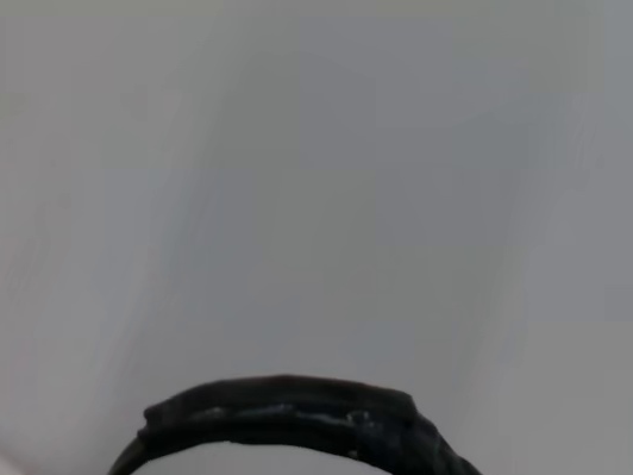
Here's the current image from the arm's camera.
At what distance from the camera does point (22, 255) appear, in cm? About 63.9 cm
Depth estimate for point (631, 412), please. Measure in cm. About 41.9 cm
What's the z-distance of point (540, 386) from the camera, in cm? About 44.1 cm
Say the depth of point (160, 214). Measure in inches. About 22.5 in
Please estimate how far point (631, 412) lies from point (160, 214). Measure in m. About 0.360 m
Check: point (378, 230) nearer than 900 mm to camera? Yep
